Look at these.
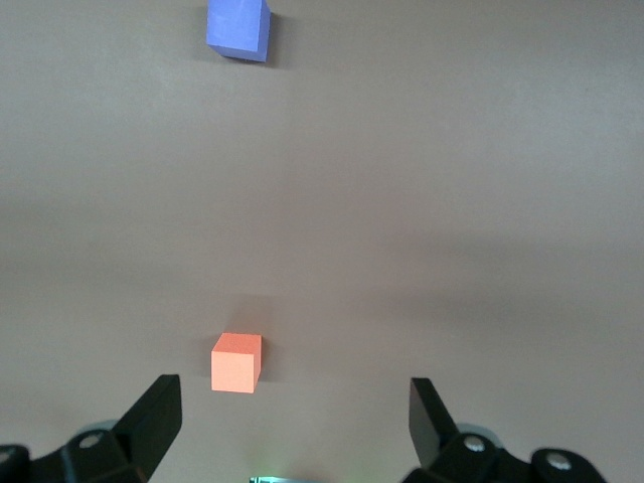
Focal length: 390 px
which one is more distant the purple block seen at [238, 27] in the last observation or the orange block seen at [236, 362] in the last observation Of the purple block seen at [238, 27] in the last observation and the orange block seen at [236, 362] in the last observation, the one with the larger depth is the orange block.
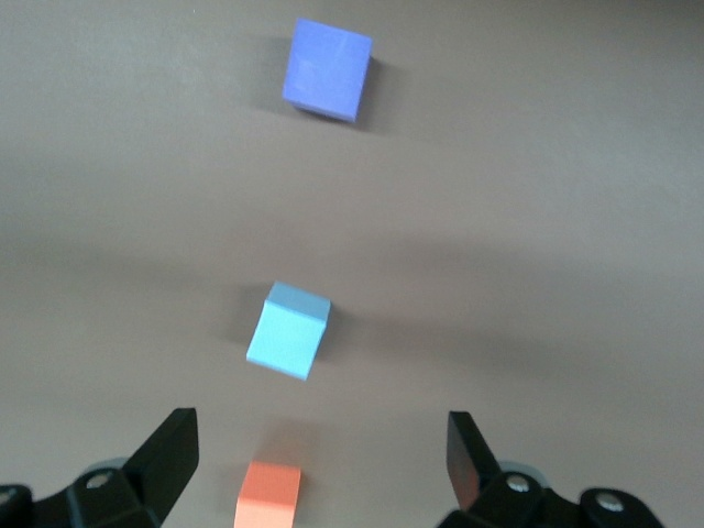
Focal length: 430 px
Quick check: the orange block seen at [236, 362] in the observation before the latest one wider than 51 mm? Yes
